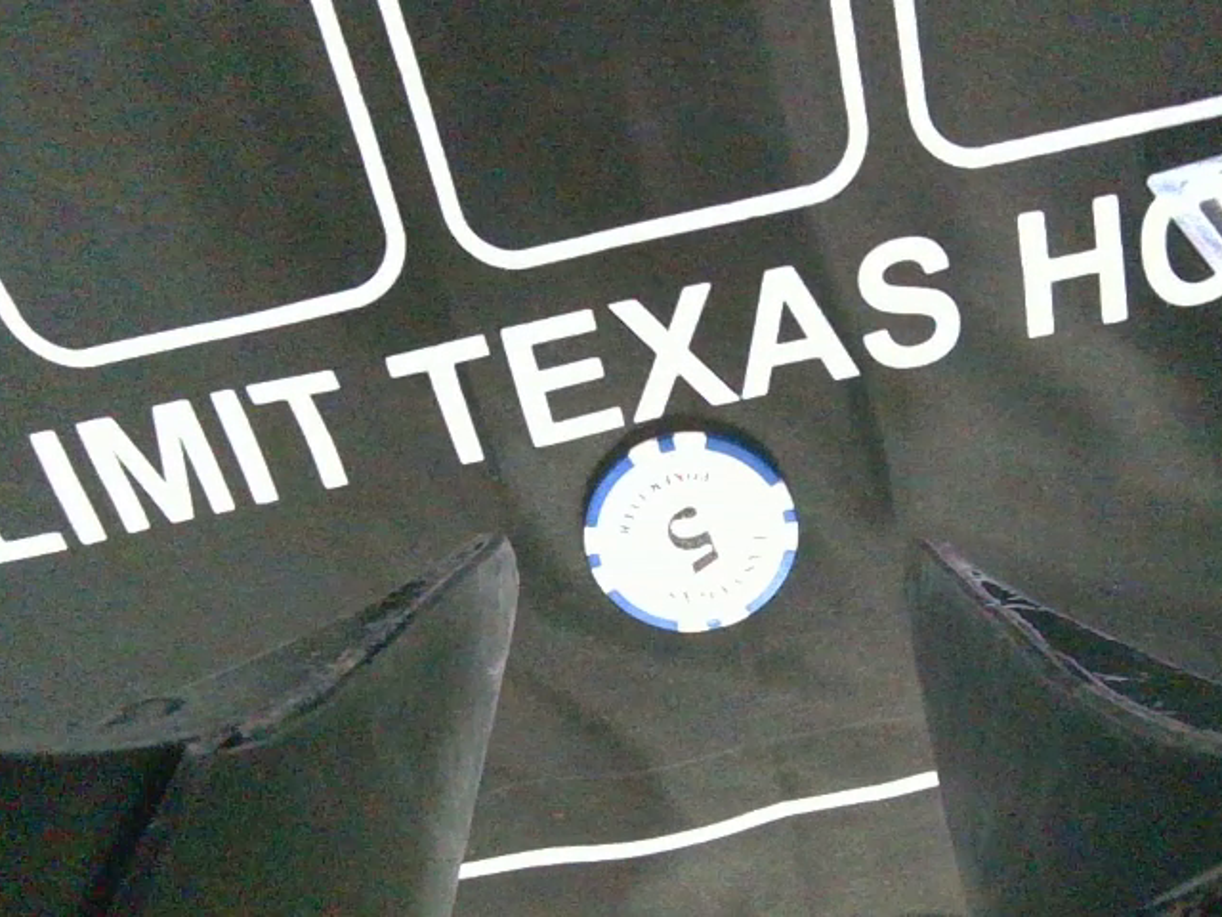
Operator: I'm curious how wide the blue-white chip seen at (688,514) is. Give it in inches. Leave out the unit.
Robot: 1.6
